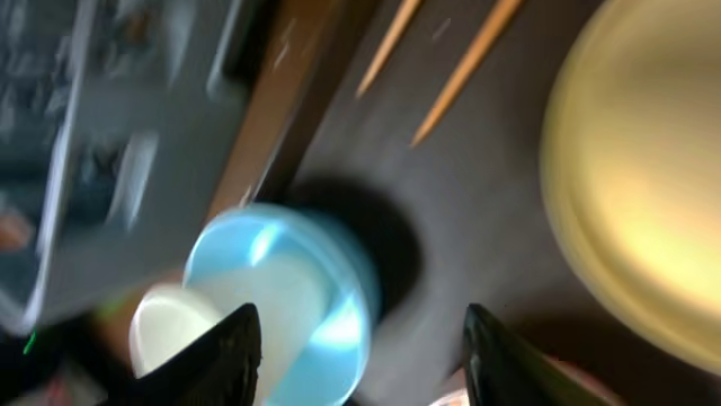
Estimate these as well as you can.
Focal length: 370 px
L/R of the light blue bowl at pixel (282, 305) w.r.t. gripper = Left
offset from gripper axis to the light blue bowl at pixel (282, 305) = Left 1.6 inches, down 2.5 inches
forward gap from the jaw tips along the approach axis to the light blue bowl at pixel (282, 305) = 3.4 inches
